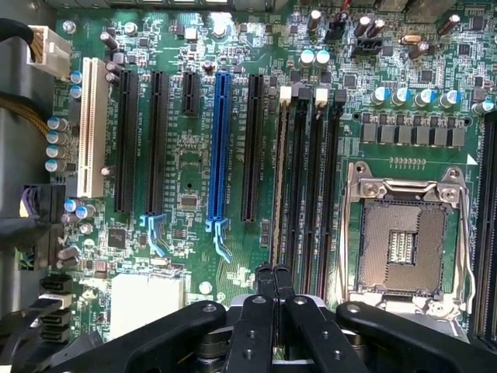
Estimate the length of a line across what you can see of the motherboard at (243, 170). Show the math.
Actual size ≈ 27.2 cm
Edge pixels: (47, 170), (481, 170)
Apparent size = 481 − 47 = 434 px
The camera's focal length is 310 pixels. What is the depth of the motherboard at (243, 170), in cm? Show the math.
Depth = focal length × actual size ÷ apparent size = 310 × 27.2 ÷ 434 = 19.4 cm
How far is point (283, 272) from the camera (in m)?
0.149
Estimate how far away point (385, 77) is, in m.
0.188
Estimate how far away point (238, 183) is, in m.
0.196
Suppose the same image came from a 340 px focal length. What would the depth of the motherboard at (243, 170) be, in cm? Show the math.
Depth = focal length × actual size ÷ apparent size = 340 × 27.2 ÷ 434 = 21.3 cm
